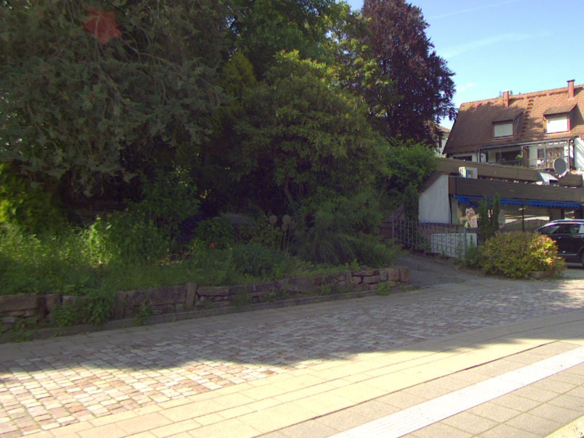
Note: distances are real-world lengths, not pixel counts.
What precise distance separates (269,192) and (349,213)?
2474 mm

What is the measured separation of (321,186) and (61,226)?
4892 millimetres

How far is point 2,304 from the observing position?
21.0ft

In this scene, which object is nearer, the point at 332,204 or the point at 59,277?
the point at 59,277

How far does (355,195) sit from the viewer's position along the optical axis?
10.5 metres

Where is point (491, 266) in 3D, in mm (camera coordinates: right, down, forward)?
(5061, 1153, 13005)

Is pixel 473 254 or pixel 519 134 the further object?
pixel 519 134

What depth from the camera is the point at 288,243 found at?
11.2 m

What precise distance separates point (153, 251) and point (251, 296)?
164 centimetres

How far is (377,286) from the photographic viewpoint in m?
10.0

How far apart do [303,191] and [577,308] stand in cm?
576

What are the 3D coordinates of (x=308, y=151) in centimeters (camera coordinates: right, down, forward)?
(33, -129, 1039)

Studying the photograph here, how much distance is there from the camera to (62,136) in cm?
852

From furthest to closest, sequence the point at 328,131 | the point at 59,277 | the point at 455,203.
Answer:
the point at 455,203 → the point at 328,131 → the point at 59,277

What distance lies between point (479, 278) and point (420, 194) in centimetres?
519

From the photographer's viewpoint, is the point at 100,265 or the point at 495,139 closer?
the point at 100,265

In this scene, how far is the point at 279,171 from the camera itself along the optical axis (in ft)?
34.5

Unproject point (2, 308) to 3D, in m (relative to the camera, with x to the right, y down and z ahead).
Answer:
(-3.36, 1.00, 6.39)

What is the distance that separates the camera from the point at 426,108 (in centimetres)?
4933

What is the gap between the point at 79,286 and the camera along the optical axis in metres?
7.24

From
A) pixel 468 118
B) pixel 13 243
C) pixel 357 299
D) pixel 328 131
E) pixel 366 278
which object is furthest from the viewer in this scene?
pixel 468 118

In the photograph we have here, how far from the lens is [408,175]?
57.1 ft

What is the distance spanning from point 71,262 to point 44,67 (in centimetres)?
253
